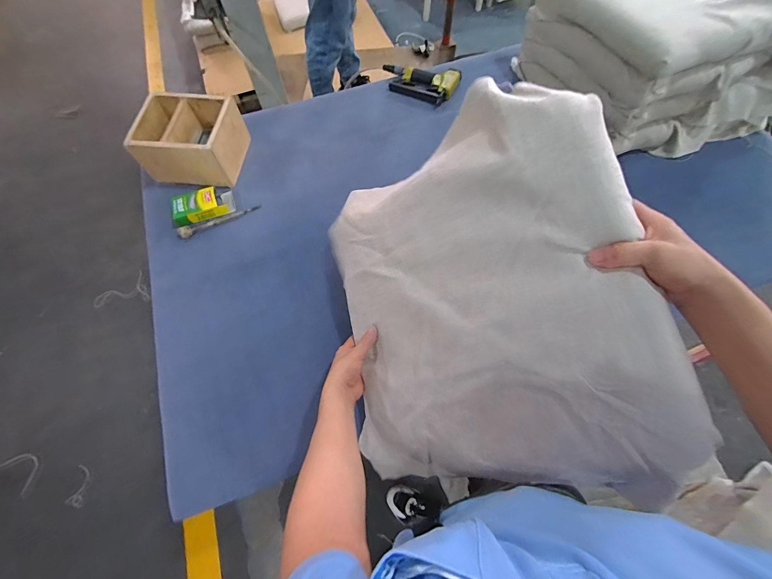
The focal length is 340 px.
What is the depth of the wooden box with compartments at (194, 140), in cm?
88.3
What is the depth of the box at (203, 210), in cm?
86.8
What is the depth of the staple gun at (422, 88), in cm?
103.7
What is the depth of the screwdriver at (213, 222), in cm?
87.7
